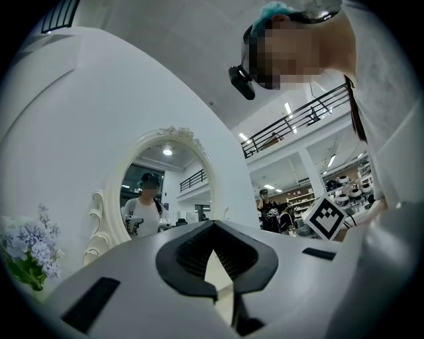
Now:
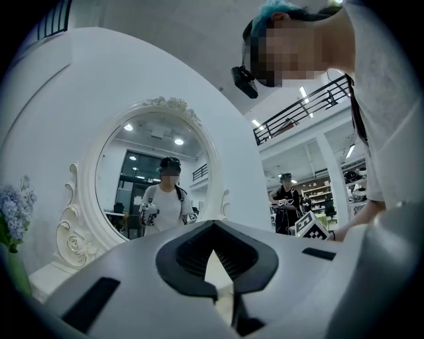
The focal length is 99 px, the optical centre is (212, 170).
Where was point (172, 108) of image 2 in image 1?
[181, 138]
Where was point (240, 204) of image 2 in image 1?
[236, 217]
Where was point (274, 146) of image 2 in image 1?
[260, 159]
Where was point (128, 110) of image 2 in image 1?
[144, 139]
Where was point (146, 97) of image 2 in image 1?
[158, 126]
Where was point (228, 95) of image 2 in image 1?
[218, 110]
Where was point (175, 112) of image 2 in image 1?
[184, 140]
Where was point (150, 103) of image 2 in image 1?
[163, 133]
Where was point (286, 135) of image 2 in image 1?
[271, 149]
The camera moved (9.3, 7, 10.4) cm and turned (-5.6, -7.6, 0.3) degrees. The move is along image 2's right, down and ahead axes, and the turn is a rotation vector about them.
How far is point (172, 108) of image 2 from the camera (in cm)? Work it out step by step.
In image 1: (181, 138)
Lens distortion: too large to triangulate
Depth ≈ 42.4 cm
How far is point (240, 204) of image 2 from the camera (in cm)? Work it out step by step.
In image 1: (236, 217)
Lens distortion: small
Corrected for the turn = (236, 217) rotated by (5.6, 7.6, -0.3) degrees = (249, 207)
Parallax in x = 249 - 240 = 9 px, too small to triangulate
Depth ≈ 51.2 cm
